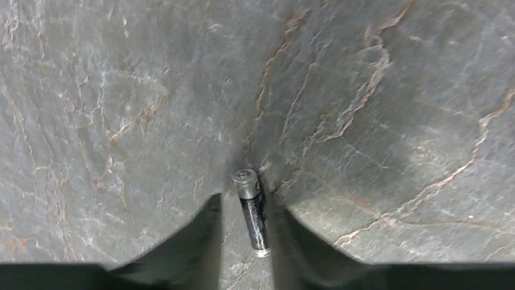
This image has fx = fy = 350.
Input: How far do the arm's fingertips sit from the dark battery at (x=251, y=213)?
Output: 0.006 metres from the fingertips.
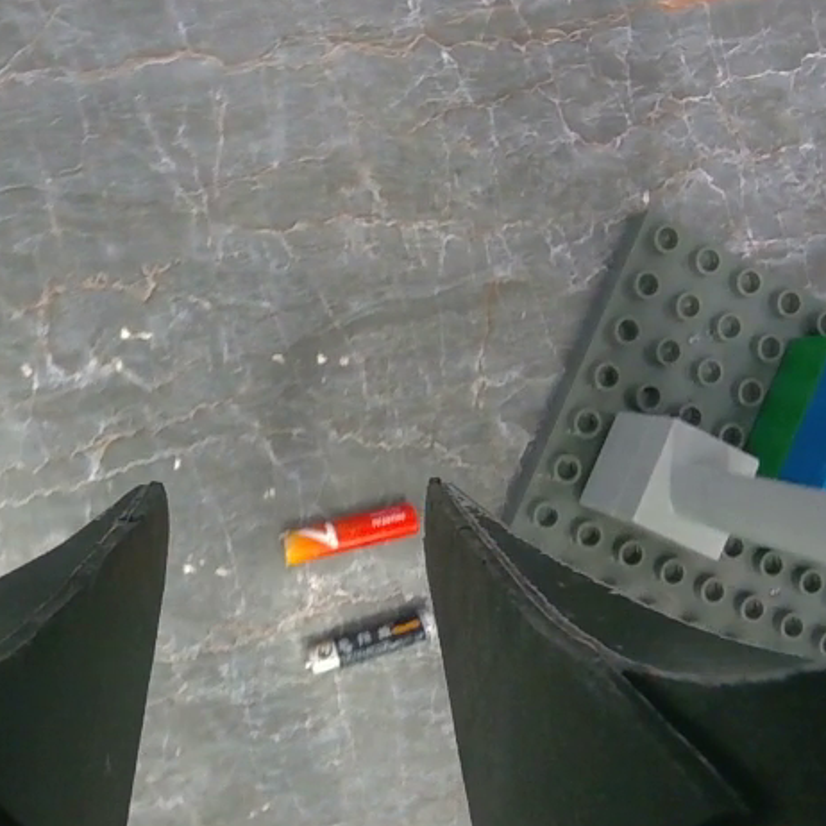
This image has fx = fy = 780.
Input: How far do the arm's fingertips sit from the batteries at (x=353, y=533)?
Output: 0.093 metres from the fingertips.
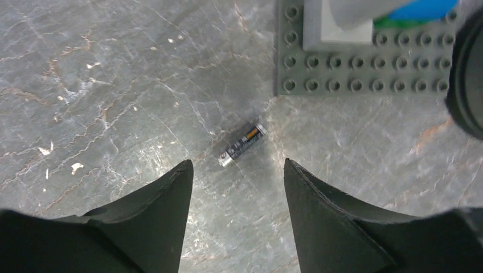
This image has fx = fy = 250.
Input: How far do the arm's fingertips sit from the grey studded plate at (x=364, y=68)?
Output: 0.116 metres from the fingertips.
